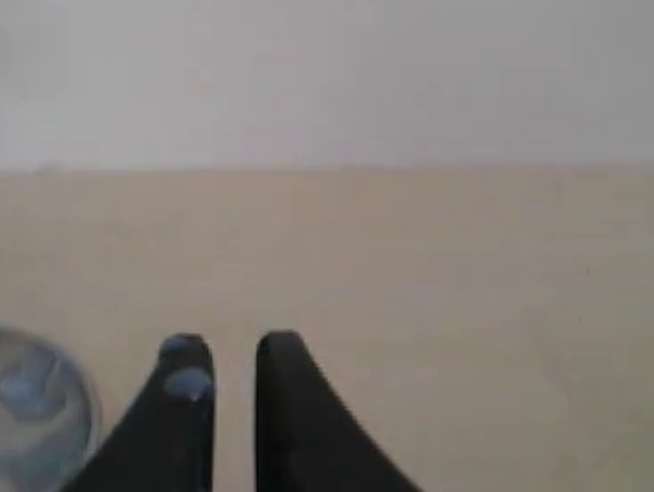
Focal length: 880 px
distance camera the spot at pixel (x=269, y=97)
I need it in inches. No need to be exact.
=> 27 inches
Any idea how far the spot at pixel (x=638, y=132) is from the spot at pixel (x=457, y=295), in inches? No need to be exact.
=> 10 inches
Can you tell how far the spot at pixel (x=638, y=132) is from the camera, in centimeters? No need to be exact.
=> 71 centimeters
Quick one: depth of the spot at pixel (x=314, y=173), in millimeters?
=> 723 millimeters
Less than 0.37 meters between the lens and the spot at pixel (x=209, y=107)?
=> No
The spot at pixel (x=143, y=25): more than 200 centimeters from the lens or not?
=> No
